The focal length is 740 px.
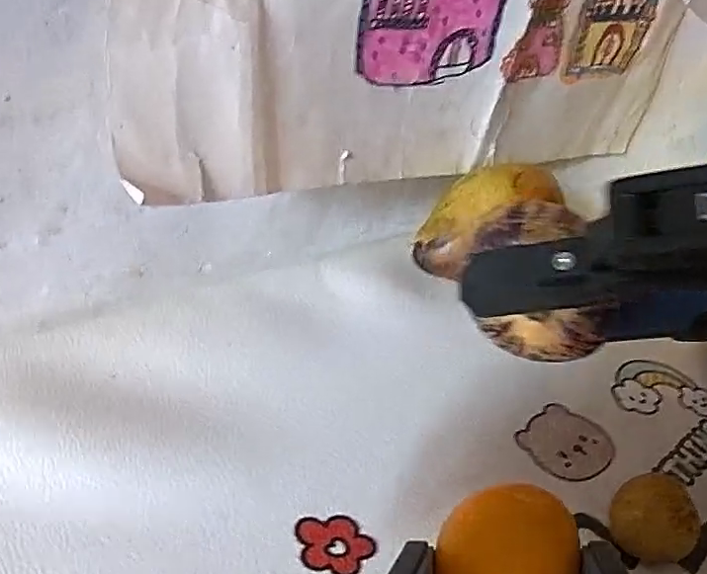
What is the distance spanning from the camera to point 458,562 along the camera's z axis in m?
0.129

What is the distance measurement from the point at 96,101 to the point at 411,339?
14.3 centimetres

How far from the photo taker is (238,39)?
22.0 cm

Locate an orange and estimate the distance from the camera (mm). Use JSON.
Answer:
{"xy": [507, 561], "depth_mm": 124}

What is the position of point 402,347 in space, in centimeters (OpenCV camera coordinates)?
(1.8, 2.2, 26.8)

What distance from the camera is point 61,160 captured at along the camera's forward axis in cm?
21.0

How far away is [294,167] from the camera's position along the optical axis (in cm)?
25.2

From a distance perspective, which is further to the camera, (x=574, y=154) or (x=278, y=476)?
(x=574, y=154)

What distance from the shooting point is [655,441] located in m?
0.256

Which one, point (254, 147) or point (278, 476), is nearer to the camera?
point (278, 476)

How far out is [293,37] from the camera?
0.236 m

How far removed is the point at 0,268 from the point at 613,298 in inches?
7.13

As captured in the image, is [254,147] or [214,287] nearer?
[254,147]

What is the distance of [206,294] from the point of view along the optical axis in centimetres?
26.5

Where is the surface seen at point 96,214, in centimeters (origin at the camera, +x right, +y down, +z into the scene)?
(-8.5, -2.5, 23.0)

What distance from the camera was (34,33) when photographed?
18.2cm

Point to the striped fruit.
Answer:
(535, 332)

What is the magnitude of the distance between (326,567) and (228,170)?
0.399 feet

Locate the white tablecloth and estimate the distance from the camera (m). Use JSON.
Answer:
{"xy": [6, 490], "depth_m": 0.174}

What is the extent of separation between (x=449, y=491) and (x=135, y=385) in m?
0.102
